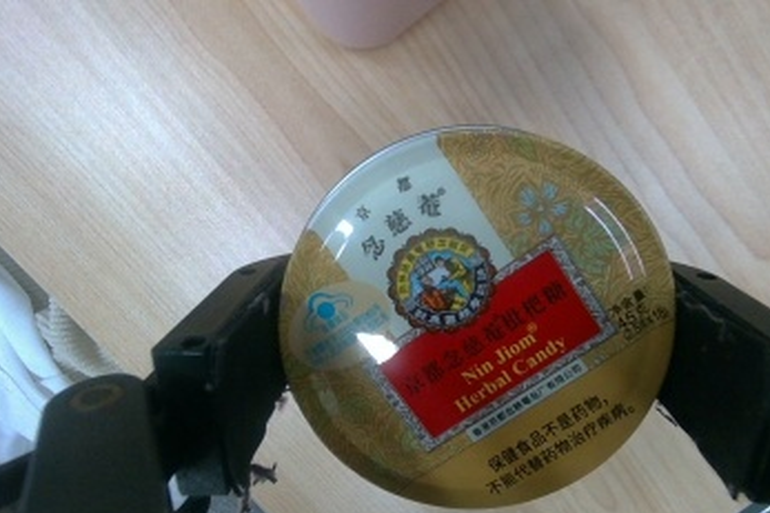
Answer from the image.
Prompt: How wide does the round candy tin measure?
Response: 6.6 cm

